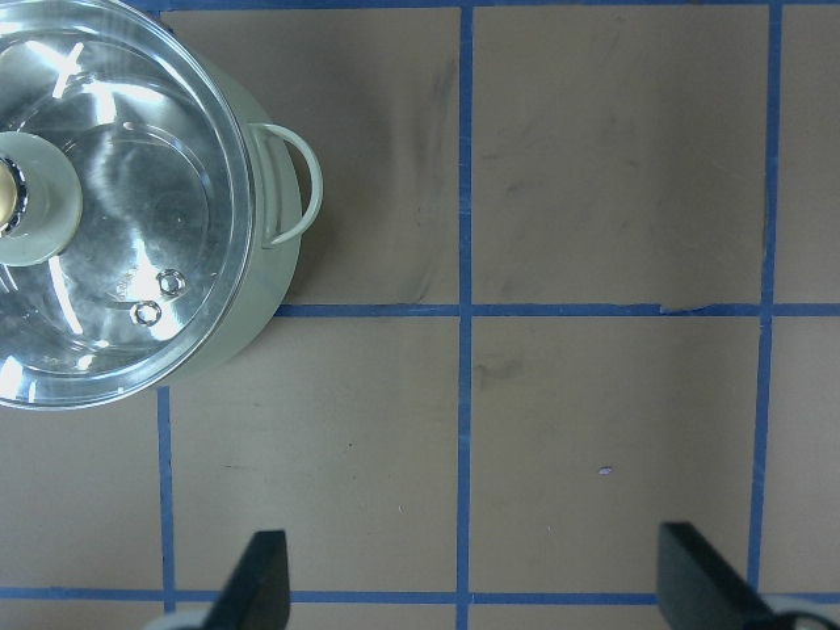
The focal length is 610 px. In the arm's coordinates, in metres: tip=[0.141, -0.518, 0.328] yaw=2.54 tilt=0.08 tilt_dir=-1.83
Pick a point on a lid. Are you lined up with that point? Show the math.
Lid: at (126, 184)
Going straight down, the gripper lands at: (450, 378)
Gap right in the picture ≈ -0.219 m
Gap up in the picture ≈ 0.146 m
Picture right, in the arm's axes = (cos(yaw), sin(yaw)) = (cos(2.54), sin(2.54)) = (-0.824, 0.566)
Picture up, in the arm's axes = (-sin(yaw), cos(yaw)) = (-0.566, -0.824)
Move = gap right × picture right + gap up × picture up = -0.219 × (-0.824, 0.566) + 0.146 × (-0.566, -0.824) = (0.098, -0.244) m
New position = tip + move = (0.141, -0.518) + (0.098, -0.244) = (0.239, -0.762) m
Distance to move = √(0.098² + (-0.244)²) = 0.263 m
Lined up (within 0.02 m)? 0.263 ≥ 0.02, so no
